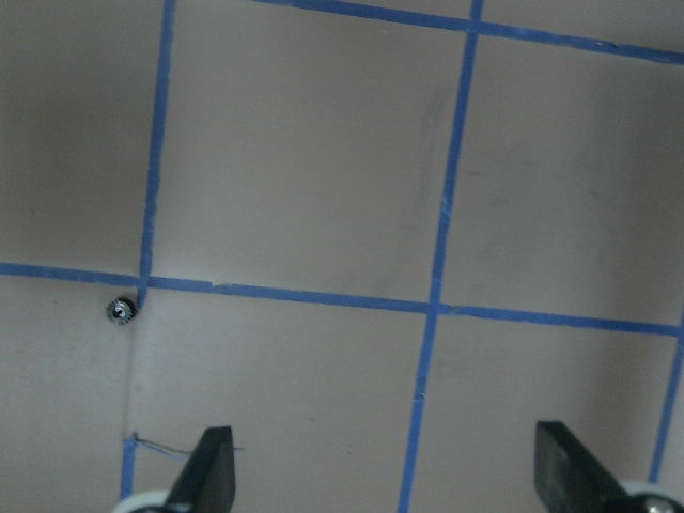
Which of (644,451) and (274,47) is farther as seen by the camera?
(644,451)

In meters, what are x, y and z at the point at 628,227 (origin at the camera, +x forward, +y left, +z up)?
(0.443, -0.254, 0.026)

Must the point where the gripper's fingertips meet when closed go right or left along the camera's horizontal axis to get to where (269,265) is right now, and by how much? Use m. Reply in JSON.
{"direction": "left", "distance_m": 0.075}

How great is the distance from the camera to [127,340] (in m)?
0.42

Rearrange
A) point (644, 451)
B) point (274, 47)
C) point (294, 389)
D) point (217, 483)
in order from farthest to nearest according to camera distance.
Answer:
point (644, 451) > point (294, 389) > point (274, 47) > point (217, 483)

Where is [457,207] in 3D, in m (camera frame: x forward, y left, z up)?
(0.428, -0.098, 0.042)

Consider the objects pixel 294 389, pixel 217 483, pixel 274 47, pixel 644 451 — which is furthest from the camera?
pixel 644 451

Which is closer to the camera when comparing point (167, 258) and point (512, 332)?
point (167, 258)

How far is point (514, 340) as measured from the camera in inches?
17.58

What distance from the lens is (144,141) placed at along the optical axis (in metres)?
0.40

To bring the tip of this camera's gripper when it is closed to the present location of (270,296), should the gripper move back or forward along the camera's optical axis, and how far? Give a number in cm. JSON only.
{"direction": "forward", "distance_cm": 26.4}

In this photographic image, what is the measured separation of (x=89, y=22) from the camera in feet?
1.27

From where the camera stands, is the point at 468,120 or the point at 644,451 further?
the point at 644,451

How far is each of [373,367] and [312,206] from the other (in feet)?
0.49

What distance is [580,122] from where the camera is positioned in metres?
0.43

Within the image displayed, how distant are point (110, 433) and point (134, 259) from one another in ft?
0.50

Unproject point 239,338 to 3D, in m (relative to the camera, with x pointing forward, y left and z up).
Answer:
(0.427, 0.089, -0.070)

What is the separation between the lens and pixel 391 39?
40.7 cm

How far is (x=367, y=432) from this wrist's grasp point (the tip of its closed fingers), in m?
0.30

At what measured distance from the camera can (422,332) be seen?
43.9 cm

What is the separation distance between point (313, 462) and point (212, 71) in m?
0.34

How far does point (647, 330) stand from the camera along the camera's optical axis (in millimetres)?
456

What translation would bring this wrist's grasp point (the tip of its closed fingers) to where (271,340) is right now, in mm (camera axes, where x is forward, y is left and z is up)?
(269, 74, -15)

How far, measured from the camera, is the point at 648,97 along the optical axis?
43.0cm

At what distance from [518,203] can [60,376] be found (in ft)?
1.37

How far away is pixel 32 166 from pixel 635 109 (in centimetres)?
50.7

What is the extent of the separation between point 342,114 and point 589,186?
22.5 centimetres
